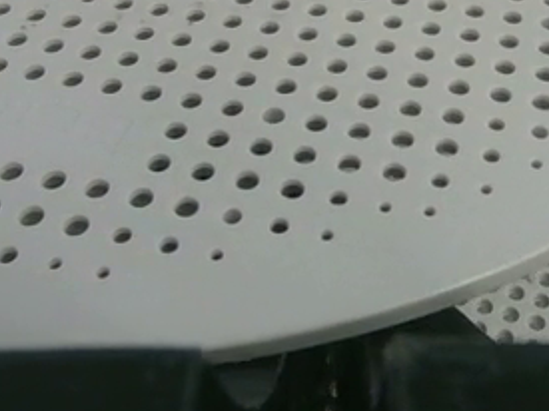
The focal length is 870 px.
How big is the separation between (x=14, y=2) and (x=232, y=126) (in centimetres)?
3.3

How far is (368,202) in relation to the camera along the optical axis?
84mm

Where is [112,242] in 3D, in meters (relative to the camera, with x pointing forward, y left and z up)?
(0.082, 0.015, -0.003)

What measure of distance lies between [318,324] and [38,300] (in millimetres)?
25

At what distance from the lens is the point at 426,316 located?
80mm

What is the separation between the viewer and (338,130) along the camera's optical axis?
0.293ft

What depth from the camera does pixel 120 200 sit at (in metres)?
0.085

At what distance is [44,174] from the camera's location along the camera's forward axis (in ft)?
0.287

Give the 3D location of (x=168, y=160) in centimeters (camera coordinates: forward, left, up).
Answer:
(8.9, 1.1, 0.5)

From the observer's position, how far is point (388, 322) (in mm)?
78

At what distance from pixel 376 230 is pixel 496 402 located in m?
0.049

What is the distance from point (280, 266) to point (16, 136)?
3.1 cm

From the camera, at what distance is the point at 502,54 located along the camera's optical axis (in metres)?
0.095

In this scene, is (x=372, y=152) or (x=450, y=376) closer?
(x=450, y=376)

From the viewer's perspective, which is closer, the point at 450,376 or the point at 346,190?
the point at 450,376

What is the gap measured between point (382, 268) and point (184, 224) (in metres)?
0.019

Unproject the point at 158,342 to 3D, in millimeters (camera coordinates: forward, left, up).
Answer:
(77, 10, -12)

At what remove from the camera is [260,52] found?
0.097 m

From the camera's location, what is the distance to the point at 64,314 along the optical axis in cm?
7.9
